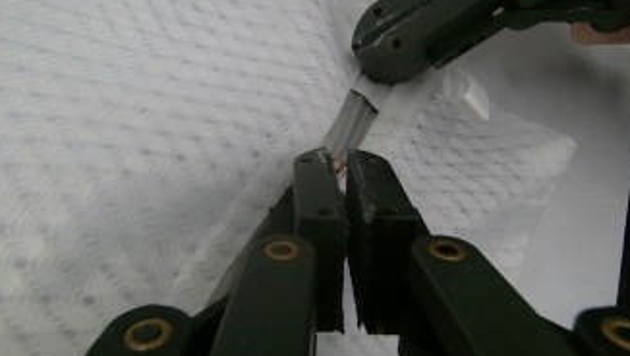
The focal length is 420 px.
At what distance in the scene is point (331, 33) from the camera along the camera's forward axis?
0.452 feet

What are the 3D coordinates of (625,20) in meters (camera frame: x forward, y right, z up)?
(0.112, 0.081, 0.041)

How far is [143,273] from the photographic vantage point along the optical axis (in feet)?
0.303

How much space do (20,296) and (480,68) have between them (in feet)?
0.559

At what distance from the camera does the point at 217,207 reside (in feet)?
0.344

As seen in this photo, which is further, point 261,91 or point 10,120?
point 261,91

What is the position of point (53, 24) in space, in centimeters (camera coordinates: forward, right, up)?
(9.8, -6.3, 3.7)

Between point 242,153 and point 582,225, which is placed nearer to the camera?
point 242,153

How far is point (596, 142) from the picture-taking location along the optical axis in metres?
0.202

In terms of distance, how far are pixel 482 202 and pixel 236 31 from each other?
0.093 metres

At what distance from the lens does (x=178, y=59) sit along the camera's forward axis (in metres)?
0.111

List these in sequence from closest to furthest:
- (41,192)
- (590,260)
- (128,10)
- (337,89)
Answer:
(41,192) → (128,10) → (337,89) → (590,260)

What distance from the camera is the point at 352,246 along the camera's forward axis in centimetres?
8.7

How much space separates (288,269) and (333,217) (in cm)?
1.5

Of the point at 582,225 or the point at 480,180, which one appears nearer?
the point at 480,180

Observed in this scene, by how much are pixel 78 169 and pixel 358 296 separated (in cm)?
6.8

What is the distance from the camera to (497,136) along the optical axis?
5.81 inches

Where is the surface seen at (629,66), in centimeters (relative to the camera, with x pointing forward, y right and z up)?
(23.6, 17.2, 6.1)

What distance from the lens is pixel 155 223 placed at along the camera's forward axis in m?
0.097

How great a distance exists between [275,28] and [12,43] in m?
0.069

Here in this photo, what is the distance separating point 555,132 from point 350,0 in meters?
0.084

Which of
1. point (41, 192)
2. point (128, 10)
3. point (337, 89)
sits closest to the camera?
point (41, 192)

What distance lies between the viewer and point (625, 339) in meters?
0.059
